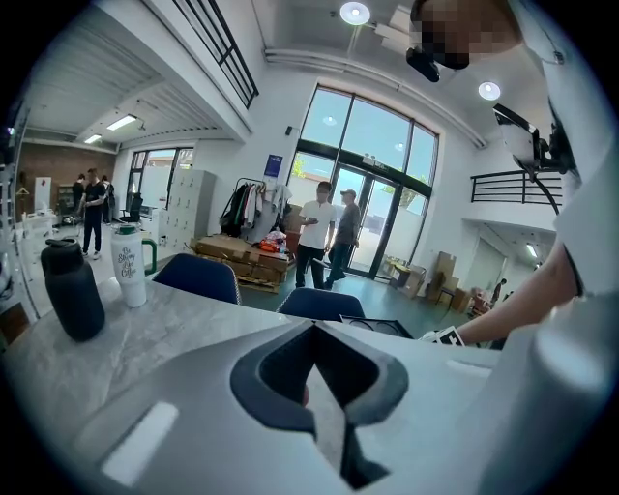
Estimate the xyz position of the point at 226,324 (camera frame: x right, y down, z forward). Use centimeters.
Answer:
(-24.5, 21.9, 36.5)

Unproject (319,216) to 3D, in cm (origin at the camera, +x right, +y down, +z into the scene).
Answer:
(10.7, -41.7, 179.4)

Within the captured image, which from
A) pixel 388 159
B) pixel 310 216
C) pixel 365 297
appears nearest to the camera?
pixel 310 216

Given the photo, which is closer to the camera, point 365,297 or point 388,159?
point 365,297

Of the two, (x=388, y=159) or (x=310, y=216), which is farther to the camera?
(x=388, y=159)

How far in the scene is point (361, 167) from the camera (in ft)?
9.372

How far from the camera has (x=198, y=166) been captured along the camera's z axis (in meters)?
2.544

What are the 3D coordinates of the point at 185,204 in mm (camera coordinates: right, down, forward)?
(-2487, -891, 2304)

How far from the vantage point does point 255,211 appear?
98.80 inches

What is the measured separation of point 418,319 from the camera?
2.034 meters

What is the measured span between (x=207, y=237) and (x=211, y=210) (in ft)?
4.268

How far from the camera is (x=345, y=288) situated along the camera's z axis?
2.623m

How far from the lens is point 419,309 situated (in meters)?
2.388

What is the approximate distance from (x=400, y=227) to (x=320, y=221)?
2.461m

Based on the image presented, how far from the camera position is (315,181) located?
2967mm

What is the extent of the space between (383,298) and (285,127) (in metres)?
3.945

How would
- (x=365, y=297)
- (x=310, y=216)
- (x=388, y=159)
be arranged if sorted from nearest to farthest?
(x=310, y=216), (x=365, y=297), (x=388, y=159)

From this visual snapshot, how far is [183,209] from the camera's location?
2.320 m

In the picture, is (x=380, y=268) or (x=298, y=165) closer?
(x=298, y=165)

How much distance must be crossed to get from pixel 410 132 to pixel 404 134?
182 mm

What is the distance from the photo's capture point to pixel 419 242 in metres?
3.156

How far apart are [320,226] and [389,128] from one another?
3251 mm

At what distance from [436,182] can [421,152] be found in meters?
0.847
